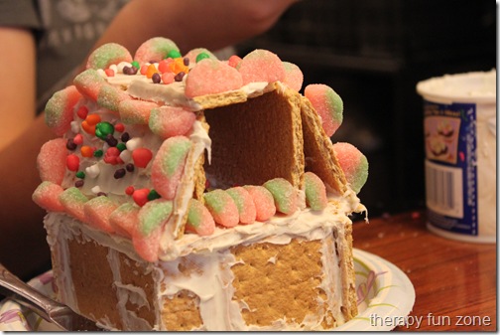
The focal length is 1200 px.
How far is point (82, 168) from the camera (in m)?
0.643
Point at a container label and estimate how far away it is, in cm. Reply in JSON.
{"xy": [451, 166], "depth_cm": 78.2}
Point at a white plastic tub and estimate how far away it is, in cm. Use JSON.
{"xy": [460, 155], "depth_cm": 77.7}
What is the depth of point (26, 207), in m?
0.787
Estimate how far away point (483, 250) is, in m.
0.763
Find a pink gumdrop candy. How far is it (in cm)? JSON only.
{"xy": [170, 165], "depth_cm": 57.2}
